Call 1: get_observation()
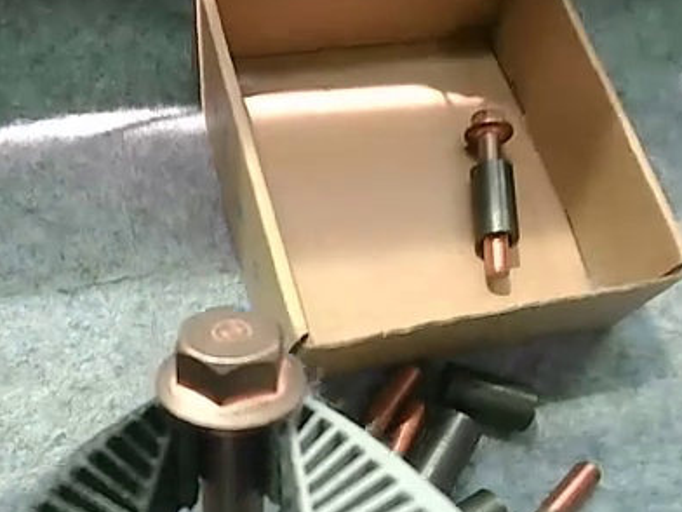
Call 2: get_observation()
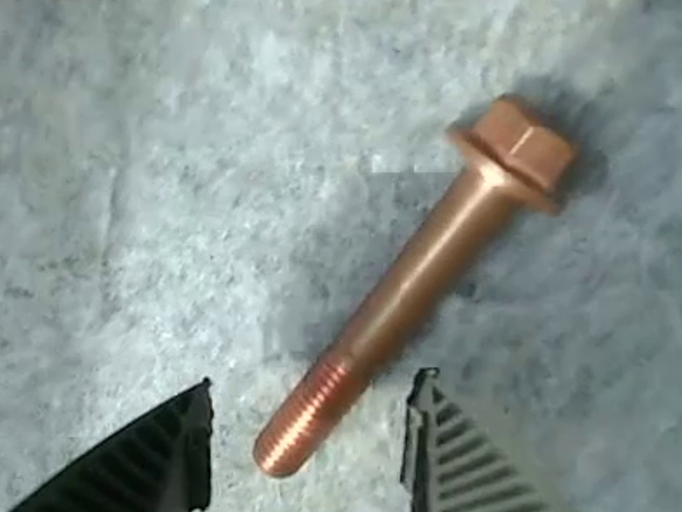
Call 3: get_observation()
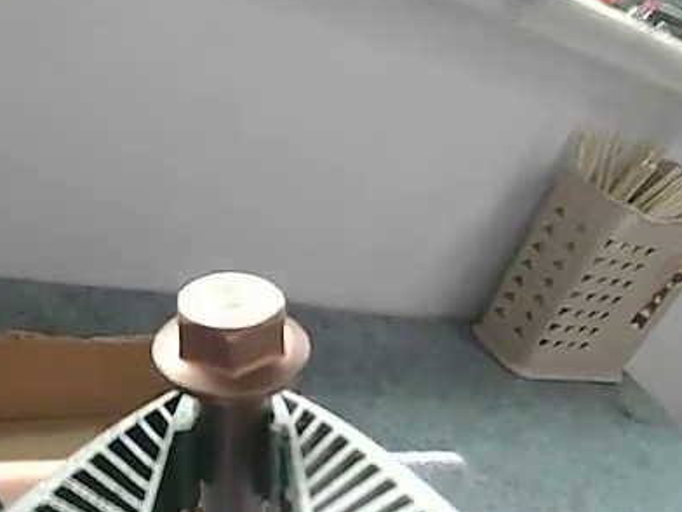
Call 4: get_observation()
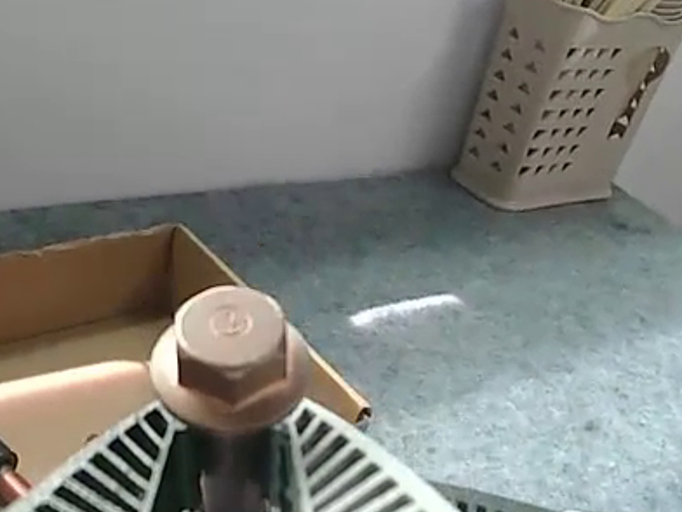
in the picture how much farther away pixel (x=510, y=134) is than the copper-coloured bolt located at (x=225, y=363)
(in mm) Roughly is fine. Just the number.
532

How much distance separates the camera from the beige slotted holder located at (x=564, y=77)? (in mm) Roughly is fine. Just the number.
603

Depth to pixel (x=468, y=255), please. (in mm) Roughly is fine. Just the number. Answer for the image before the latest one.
664

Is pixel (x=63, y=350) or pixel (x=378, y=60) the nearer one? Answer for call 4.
pixel (x=63, y=350)

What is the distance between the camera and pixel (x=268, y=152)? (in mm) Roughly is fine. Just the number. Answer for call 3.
514

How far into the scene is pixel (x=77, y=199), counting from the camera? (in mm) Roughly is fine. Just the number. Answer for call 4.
494

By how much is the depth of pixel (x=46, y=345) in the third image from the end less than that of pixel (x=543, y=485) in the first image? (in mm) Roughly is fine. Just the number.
163

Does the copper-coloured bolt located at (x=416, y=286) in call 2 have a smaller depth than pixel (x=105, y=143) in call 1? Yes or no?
yes

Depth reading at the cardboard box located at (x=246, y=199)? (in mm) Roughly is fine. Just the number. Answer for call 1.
280

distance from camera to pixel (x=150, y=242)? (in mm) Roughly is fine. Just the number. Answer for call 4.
390

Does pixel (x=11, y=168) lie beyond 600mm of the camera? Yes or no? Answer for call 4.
no

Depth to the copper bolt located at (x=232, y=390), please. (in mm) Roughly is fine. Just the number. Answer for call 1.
115

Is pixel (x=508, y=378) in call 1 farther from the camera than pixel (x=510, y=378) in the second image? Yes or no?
yes

